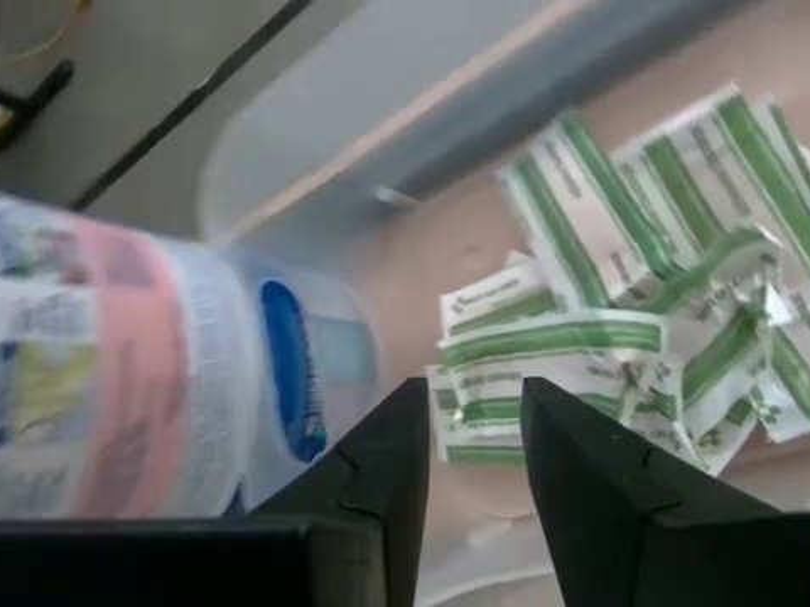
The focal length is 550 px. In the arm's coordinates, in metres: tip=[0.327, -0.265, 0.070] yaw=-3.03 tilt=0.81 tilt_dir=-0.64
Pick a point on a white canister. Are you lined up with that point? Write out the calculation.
White canister: at (66, 338)
Where the gripper would land if lowered straight down: (590, 392)
Error right in the picture ≈ -0.073 m
Error up in the picture ≈ 0.012 m
Picture right, in the arm's axes = (cos(yaw), sin(yaw)) = (cos(-3.03), sin(-3.03)) = (-0.994, -0.111)
Picture up, in the arm's axes = (-sin(yaw), cos(yaw)) = (0.111, -0.994)
Move = error right × picture right + error up × picture up = -0.073 × (-0.994, -0.111) + 0.012 × (0.111, -0.994) = (0.074, -0.004) m
Target = tip + move = (0.327, -0.265) + (0.074, -0.004) = (0.401, -0.269) m
Distance to move = √(0.074² + (-0.004)²) = 0.074 m
Lined up (within 0.02 m)? 0.074 ≥ 0.02, so no
